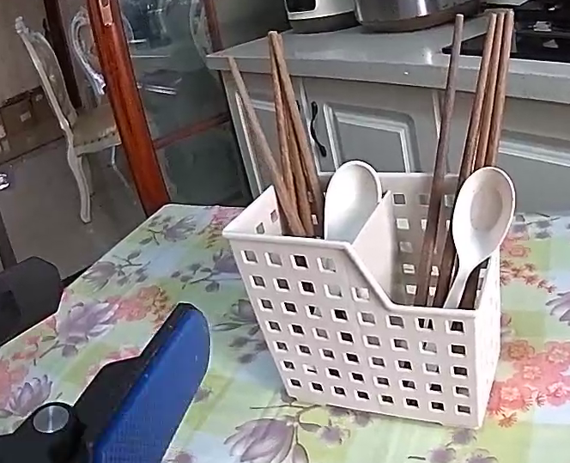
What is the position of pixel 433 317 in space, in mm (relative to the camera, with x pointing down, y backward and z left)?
(46, -270, -77)

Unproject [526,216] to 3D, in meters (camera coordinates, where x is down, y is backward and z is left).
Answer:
(-0.013, -0.516, -0.252)

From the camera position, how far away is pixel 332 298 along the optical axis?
0.298m

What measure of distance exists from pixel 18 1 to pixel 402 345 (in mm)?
6008

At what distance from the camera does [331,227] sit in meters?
0.341

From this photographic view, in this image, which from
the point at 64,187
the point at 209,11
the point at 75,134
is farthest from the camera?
the point at 64,187

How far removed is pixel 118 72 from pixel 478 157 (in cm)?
129.4

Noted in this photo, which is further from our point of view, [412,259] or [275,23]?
[275,23]

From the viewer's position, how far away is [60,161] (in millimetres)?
3965

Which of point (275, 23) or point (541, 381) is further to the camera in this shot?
point (275, 23)

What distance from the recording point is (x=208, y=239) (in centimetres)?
64.1

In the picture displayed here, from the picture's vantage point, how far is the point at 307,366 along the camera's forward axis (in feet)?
1.148

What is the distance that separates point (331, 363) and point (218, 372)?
0.439 ft

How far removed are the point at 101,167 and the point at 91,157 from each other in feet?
0.444

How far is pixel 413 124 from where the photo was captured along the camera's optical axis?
0.924m

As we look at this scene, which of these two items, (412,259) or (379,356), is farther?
(412,259)

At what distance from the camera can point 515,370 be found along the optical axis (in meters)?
0.347

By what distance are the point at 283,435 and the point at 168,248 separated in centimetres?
34.4

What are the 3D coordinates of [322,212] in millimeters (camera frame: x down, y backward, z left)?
(-12, -350, -25)

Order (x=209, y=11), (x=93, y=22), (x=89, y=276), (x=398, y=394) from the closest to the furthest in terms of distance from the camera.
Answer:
1. (x=398, y=394)
2. (x=89, y=276)
3. (x=93, y=22)
4. (x=209, y=11)

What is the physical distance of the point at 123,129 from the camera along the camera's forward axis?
1.458 meters

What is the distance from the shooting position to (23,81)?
5.221 m

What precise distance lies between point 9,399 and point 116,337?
131 mm
